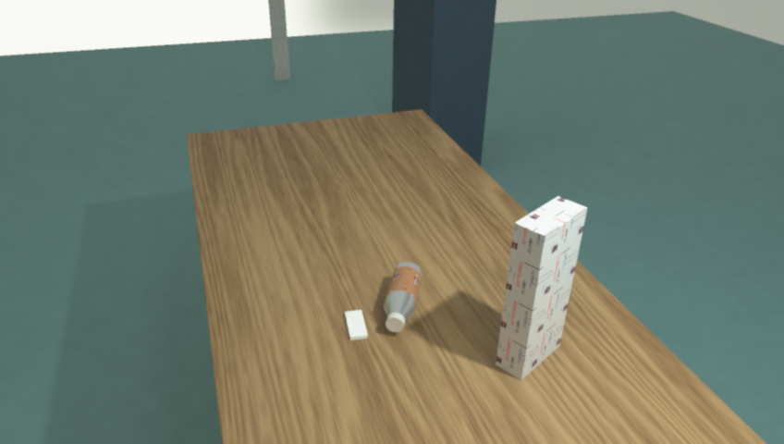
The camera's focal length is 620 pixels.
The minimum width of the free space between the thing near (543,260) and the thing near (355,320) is 21.0 cm.
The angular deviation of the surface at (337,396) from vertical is 90 degrees.
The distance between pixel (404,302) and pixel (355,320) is 9.1 cm.
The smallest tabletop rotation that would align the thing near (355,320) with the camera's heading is 12 degrees.
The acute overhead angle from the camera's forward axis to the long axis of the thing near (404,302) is 9 degrees.
